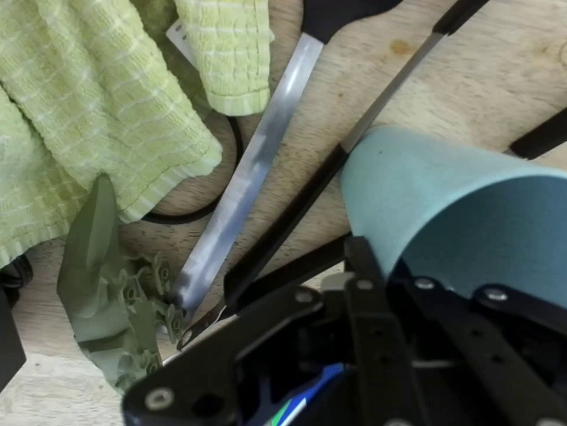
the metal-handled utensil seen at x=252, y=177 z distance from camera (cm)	23.0
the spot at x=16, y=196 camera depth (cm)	22.7
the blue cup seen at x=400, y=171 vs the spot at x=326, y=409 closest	spot at x=326, y=409
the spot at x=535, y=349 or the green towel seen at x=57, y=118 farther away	green towel seen at x=57, y=118
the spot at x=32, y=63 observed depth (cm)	18.4
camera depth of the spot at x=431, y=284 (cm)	12.6
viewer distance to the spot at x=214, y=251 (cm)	24.7
